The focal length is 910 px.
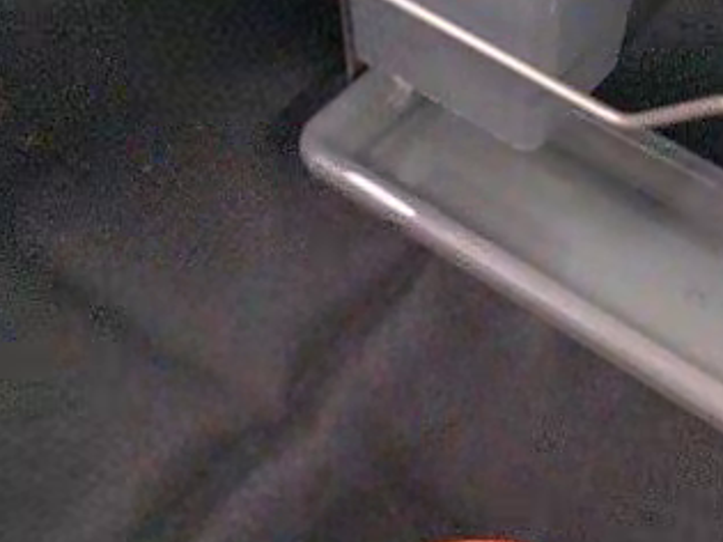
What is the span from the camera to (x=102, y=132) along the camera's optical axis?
0.298 meters

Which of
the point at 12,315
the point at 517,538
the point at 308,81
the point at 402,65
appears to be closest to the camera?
the point at 517,538

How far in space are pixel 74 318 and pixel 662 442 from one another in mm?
166

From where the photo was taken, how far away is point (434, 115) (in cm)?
27.9

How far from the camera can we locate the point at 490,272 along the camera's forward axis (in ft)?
0.817

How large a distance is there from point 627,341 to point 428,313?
2.21 inches

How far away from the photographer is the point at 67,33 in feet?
1.061

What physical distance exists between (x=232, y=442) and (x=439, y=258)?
0.258 feet

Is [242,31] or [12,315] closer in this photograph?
[12,315]

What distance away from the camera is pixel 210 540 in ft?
0.744

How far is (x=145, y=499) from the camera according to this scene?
23.4 cm

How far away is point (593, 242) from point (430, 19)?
0.083 m

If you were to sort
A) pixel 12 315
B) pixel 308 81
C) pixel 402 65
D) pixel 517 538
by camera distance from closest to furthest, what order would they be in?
pixel 517 538
pixel 402 65
pixel 12 315
pixel 308 81

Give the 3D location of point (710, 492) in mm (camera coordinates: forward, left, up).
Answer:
(219, -88, -56)

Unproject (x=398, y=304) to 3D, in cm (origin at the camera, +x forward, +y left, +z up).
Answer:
(25.7, -1.1, -1.0)

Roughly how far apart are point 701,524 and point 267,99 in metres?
0.185

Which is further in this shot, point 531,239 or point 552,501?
point 531,239

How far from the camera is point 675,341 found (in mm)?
237

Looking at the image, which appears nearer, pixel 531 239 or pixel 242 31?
pixel 531 239

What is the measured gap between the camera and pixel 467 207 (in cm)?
26.2

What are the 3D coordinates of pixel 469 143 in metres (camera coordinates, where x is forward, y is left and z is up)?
(0.274, -0.032, 0.037)

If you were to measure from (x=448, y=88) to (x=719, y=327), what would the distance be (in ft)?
0.314

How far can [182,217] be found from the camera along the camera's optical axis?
0.915ft
